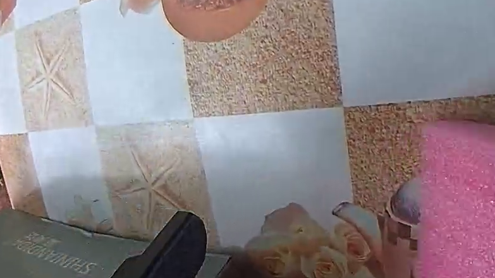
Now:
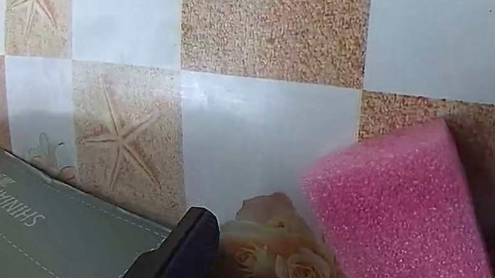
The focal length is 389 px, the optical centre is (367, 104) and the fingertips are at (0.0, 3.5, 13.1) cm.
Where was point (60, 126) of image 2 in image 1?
[92, 186]
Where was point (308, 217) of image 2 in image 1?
[320, 219]
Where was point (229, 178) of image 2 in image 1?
[249, 199]
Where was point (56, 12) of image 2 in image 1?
[72, 88]
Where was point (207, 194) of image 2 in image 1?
[233, 217]
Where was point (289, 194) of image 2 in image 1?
[301, 203]
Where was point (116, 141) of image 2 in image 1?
[147, 188]
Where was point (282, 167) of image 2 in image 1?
[290, 181]
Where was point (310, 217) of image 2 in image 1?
[322, 218]
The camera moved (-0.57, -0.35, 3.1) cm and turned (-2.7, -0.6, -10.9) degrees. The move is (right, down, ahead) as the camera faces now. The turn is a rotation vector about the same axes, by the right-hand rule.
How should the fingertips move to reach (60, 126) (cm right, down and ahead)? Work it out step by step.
Same point in image 1: (92, 186)
Lens distortion: too large to triangulate
Depth by eye: about 15.2 cm
Right of the camera: about -15.6 cm
Down from the camera: about 1.1 cm
Offset = (right, down, depth) - fingertips = (-15.6, 1.1, 15.2) - (0.0, 3.5, 13.1) = (-15.6, -2.4, 2.1) cm
Between the fingers? no
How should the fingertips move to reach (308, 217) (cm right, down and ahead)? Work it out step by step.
Same point in image 1: (320, 219)
Lens distortion: small
Without the rotation = (320, 219) rotated by (2.7, 0.6, 10.9) degrees = (306, 189)
Shift in y = 189 - 217 = -28 px
Pixels from centre = 189 - 104 = 85 px
Depth = (focal length * move down - pixels from centre * move ahead) / shift = (389 * (-0.35) - 85 * 3.1) / (-28) = (-136.15 - 263.5) / (-28) = -399.65 / (-28) = 14.3 cm
Right of the camera = (x - centre x) * depth / focal length = (308 - 367) * 14.3 / 389 = -2.2 cm
Down from the camera = (y - centre y) * depth / focal length = (217 - 104) * 14.3 / 389 = 4.2 cm
Offset = (right, down, depth) - fingertips = (-2.2, 4.2, 14.3) - (0.0, 3.5, 13.1) = (-2.2, 0.7, 1.2) cm
Between the fingers? maybe
